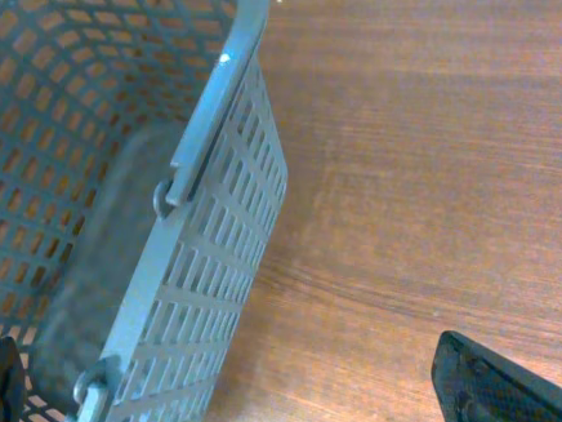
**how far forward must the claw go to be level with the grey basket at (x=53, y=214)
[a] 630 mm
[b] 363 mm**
[b] 363 mm

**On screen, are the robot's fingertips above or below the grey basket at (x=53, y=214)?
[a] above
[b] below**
[b] below

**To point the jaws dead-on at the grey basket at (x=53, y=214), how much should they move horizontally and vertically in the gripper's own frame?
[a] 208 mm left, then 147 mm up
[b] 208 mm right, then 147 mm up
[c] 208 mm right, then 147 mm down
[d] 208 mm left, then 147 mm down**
[d] 208 mm left, then 147 mm down

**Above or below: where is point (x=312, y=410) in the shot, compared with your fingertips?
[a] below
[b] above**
[a] below

